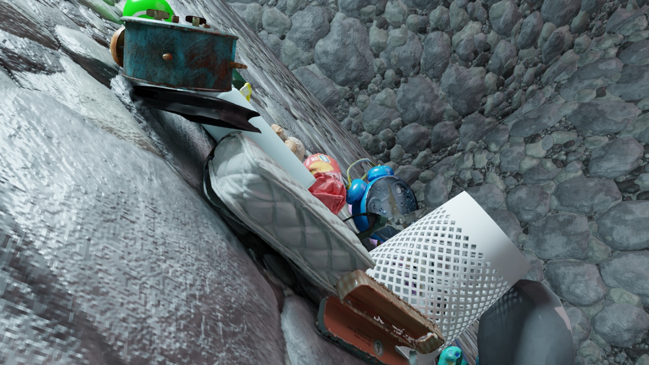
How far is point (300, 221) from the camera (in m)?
0.462
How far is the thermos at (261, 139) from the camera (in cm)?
60.2
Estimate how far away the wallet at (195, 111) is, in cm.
48.8
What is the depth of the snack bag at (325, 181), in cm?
77.2
